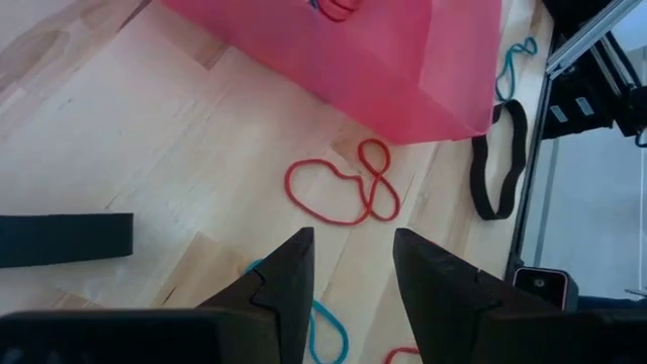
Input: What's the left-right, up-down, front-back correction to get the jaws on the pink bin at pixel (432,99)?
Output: 5.1 cm to the right, 3.7 cm up and 9.9 cm forward.
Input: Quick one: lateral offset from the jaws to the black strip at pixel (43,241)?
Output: 11.9 cm to the left.
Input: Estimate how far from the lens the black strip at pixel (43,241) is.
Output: 12.4 cm.
